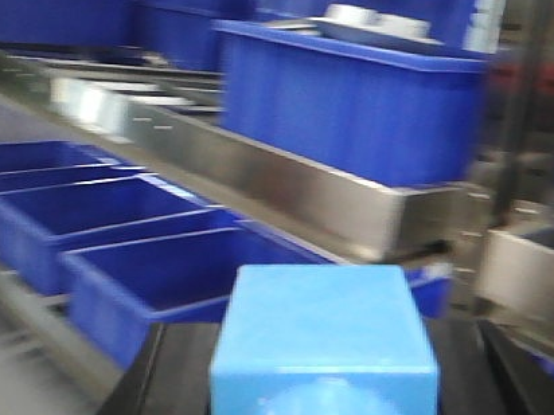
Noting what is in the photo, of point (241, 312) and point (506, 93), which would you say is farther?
point (506, 93)

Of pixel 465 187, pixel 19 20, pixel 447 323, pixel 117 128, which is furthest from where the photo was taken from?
pixel 19 20

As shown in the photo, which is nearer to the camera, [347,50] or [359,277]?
[359,277]

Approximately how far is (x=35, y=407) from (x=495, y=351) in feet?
6.036

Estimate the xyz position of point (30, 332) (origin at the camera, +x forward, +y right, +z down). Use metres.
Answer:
(1.572, -0.559, 0.284)

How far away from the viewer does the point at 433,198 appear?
0.776 meters

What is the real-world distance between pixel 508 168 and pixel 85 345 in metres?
0.985

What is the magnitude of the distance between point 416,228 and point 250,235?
951mm

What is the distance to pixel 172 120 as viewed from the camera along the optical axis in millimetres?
1001

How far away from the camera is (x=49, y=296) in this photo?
1575 mm

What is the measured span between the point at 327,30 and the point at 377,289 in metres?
0.751

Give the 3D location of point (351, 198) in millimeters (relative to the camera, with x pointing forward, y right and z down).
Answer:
(767, 87, -11)

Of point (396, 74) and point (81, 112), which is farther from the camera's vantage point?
point (81, 112)

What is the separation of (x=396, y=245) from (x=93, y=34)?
1263 mm

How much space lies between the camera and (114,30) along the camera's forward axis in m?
1.789

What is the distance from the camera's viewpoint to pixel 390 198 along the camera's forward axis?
732 mm

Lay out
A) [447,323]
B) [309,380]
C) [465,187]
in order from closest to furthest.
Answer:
[309,380] → [447,323] → [465,187]

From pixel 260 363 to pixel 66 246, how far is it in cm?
153.3

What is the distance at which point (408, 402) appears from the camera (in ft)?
0.295

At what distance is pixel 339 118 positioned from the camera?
2.700 ft

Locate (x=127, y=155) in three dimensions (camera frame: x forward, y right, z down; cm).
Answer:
(107.9, -23.8, -8.4)

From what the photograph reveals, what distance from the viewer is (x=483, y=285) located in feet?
2.201

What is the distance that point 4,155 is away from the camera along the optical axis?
217.6 cm
